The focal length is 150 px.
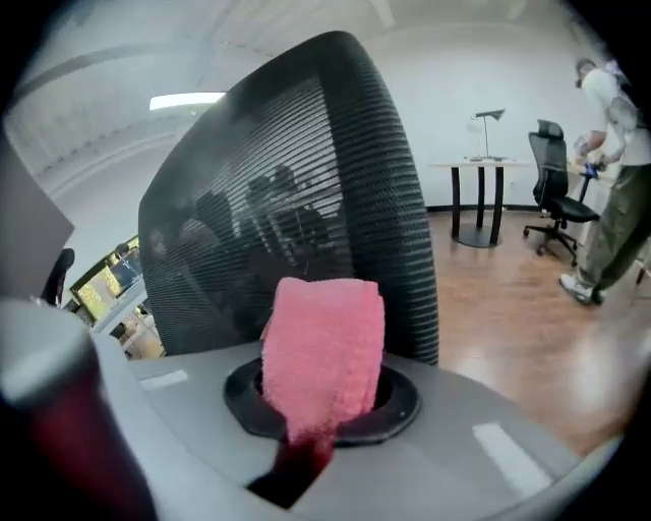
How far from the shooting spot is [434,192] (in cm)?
175.6

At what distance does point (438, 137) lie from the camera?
134.2cm

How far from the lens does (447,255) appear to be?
111.3 cm

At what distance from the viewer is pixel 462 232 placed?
125.2 cm

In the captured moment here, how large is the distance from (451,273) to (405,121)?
6.067 feet

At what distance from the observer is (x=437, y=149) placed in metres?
1.425

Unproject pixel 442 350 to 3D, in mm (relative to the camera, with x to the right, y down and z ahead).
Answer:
(567, 470, 578)

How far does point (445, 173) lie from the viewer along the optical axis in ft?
5.082

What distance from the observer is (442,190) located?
1.685 m

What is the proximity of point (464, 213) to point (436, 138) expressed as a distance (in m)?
1.000

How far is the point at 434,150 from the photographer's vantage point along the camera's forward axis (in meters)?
1.452

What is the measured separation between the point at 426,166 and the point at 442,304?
1.766 metres

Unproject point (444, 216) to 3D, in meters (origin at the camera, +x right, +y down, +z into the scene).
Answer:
(1.522, -0.512, 1.702)

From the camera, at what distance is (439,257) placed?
113.6cm

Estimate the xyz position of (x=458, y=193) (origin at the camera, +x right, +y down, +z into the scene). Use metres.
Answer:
(1.166, -0.550, 1.074)
